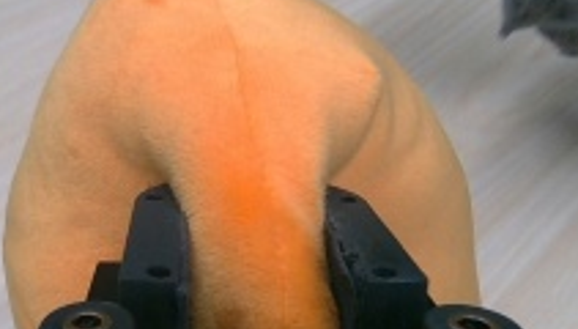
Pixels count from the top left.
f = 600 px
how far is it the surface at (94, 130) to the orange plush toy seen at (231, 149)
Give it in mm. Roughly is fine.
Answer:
32 mm
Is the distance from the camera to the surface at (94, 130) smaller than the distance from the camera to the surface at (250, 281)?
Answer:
No
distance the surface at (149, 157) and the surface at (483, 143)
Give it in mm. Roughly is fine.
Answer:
249 mm
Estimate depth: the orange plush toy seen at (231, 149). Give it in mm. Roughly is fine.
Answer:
95 mm
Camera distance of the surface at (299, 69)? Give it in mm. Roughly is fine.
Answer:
106 mm
